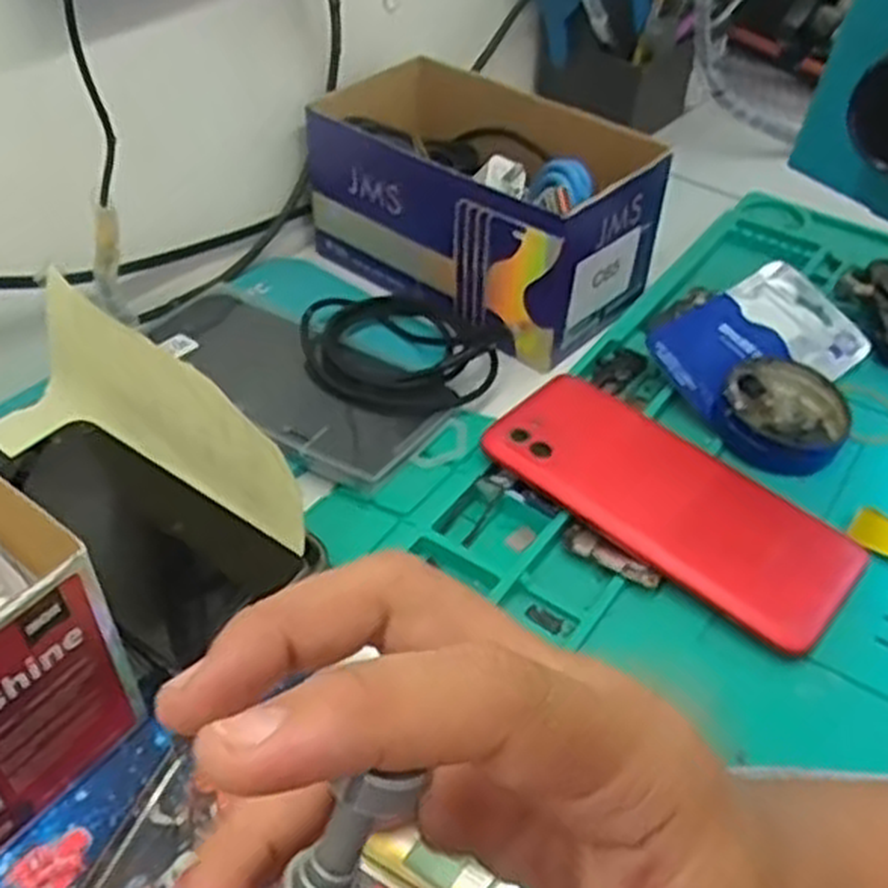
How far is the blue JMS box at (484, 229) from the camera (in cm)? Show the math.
Opposite edges: (305, 143), (650, 268)
True size ≈ 20.7 cm
Size in pixels = √((650 - 305)² + (268 - 143)²) = 367 px
Focal length ≈ 930 px
Depth = focal length · true size / size in pixels = 930 · 20.7 / 367 = 52.5 cm
